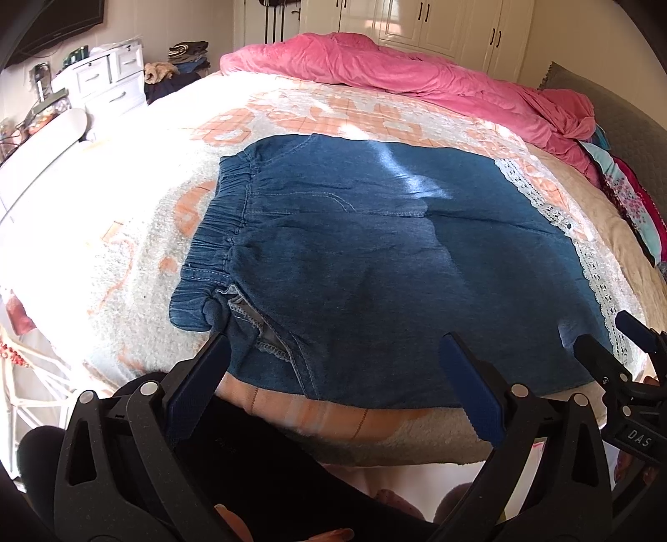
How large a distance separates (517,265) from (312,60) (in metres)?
0.840

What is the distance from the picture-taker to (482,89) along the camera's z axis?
65.6 cm

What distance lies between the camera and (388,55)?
67.2cm

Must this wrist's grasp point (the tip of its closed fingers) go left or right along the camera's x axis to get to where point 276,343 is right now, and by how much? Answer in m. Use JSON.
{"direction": "left", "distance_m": 0.035}

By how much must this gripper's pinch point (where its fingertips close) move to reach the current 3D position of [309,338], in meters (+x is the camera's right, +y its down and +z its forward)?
(-0.015, 0.010, 0.024)

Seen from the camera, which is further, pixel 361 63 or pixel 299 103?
pixel 361 63

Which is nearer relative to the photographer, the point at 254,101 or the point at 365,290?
the point at 365,290

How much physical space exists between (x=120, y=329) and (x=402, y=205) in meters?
0.283

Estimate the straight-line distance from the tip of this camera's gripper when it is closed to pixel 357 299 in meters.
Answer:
0.053

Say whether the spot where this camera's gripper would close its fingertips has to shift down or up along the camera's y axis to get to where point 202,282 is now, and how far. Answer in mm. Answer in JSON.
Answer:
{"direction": "up", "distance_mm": 23}

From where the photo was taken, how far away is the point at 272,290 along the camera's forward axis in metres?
0.169

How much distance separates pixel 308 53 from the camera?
0.630 m

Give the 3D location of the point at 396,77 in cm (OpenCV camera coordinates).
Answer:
(20.5, -61.7, 65.9)

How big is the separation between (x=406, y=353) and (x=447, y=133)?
0.520 meters

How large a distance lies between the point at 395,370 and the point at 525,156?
69.2 cm

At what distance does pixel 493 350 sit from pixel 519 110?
0.995 metres

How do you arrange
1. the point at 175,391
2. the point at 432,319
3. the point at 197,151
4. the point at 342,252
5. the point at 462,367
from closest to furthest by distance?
the point at 175,391 → the point at 462,367 → the point at 432,319 → the point at 342,252 → the point at 197,151

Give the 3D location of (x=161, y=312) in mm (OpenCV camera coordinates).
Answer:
(-136, 36, 168)

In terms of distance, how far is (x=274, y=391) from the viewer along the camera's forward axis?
0.461 ft

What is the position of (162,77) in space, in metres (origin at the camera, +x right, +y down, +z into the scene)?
(-1.071, -1.182, 1.001)

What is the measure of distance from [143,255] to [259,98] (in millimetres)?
515

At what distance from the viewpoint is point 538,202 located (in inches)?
11.99

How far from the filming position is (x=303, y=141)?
303 mm

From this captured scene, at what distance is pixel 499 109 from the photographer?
0.632 m

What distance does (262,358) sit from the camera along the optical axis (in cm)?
14.7

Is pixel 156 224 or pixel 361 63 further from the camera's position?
pixel 361 63

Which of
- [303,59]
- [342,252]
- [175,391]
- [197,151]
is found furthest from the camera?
[303,59]
